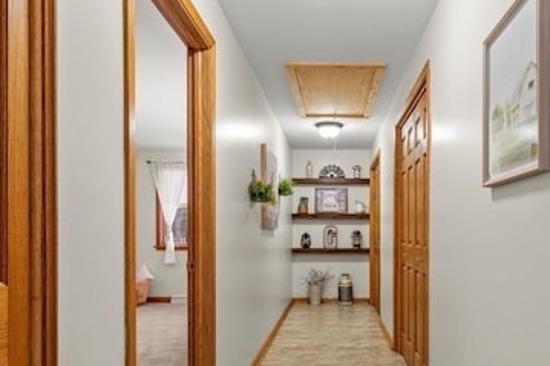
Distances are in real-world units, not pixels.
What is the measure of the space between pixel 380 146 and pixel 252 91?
226cm

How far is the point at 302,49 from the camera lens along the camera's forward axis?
11.4 feet

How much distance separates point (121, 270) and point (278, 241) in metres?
3.83

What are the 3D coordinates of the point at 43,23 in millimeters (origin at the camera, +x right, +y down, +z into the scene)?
(-502, -346, 1169)

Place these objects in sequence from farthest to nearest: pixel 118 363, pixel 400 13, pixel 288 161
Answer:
1. pixel 288 161
2. pixel 400 13
3. pixel 118 363

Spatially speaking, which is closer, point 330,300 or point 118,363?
point 118,363

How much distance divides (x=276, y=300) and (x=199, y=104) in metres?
2.99

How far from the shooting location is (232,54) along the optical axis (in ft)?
10.5

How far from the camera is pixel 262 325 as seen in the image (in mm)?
4036

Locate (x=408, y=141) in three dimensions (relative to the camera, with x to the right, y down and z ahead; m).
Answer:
(1.11, -0.34, 3.80)

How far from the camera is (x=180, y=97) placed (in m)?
5.16

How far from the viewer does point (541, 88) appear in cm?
123

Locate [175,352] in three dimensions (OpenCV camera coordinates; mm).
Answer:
(-918, 1601, 4412)

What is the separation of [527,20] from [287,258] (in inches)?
201

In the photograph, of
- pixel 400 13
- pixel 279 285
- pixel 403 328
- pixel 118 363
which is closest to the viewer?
pixel 118 363

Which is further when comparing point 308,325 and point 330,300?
point 330,300

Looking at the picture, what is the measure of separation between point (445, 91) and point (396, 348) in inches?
101

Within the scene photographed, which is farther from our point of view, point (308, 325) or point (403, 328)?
point (308, 325)

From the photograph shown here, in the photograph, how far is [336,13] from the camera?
2.88 metres

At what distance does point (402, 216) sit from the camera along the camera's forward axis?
403cm

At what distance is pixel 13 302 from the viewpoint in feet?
3.42

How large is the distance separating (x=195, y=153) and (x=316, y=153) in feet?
16.2

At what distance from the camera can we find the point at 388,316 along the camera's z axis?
4.57 metres
